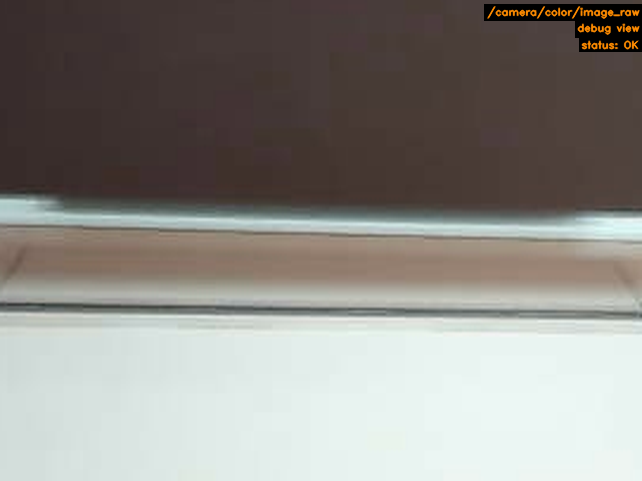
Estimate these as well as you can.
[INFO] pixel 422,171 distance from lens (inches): 28.0
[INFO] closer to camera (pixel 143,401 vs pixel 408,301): pixel 143,401
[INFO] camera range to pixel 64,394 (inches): 20.8
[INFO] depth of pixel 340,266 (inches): 27.0
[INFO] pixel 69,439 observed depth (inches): 19.2
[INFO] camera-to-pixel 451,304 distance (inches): 24.8
